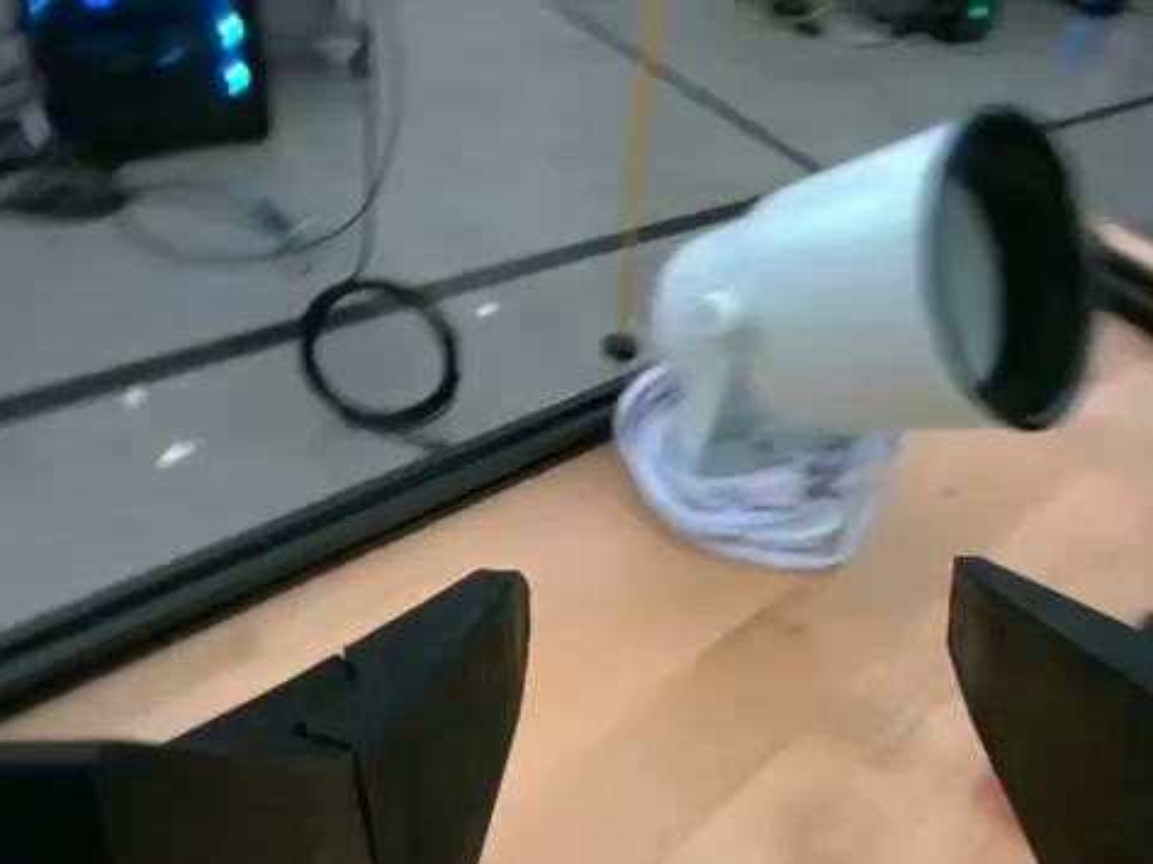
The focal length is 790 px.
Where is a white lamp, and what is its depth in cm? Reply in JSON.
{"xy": [869, 315], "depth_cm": 25.2}
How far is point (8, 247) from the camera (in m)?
1.599
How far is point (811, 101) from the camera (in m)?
3.171
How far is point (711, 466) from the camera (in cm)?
34.4
